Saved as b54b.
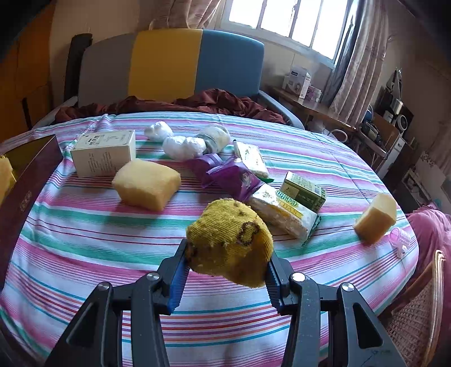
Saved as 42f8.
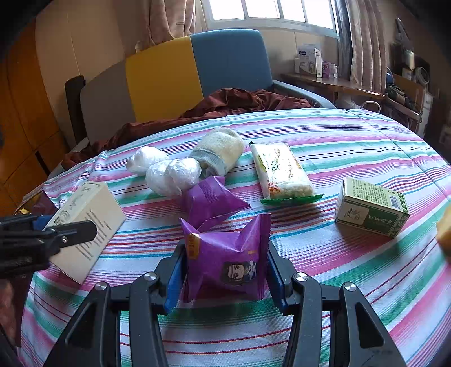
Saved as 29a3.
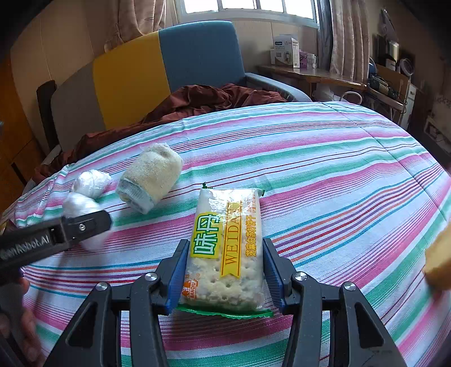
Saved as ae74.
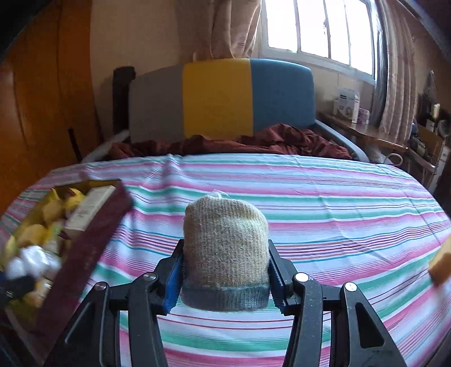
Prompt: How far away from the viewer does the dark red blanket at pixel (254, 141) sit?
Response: About 22.2 in.

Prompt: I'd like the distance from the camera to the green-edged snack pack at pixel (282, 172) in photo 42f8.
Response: I'd say 6.3 in.

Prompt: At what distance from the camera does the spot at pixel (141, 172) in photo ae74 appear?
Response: Estimated at 14.9 in.

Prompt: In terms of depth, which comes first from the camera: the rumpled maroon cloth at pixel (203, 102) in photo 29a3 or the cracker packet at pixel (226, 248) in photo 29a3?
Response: The cracker packet is the nearer one.

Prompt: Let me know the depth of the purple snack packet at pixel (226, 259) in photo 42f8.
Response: Roughly 3.5 in from the viewpoint.

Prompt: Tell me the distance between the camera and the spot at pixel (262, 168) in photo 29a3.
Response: It's 7.3 in away.

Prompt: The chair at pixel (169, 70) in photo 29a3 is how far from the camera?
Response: The chair at pixel (169, 70) in photo 29a3 sits about 24.1 in away.

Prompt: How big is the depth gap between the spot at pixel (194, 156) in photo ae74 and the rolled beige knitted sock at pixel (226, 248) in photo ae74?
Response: 13.7 in farther.

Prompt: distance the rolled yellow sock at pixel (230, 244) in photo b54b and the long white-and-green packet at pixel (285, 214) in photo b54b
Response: Roughly 5.2 in in a straight line.

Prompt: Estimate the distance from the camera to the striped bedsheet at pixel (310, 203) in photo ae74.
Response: Roughly 10.9 in.

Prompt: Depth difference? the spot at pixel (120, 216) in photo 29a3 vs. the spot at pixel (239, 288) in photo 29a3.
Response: By about 2.8 in.

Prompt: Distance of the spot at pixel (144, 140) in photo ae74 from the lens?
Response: Its depth is about 36.8 in.

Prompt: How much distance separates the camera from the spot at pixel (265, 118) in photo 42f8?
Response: About 12.7 in from the camera.

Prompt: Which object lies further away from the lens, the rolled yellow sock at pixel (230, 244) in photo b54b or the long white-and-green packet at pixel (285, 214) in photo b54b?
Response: Probably the long white-and-green packet.

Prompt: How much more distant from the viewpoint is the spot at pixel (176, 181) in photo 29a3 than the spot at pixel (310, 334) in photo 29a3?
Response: 5.7 in more distance.

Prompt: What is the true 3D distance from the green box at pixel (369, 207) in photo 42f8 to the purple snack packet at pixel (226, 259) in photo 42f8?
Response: The distance is about 4.7 in.

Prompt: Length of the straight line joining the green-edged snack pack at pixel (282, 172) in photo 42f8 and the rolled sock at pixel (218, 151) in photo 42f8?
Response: I get 2.7 in.

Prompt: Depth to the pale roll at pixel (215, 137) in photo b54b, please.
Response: Close to 10.8 in.

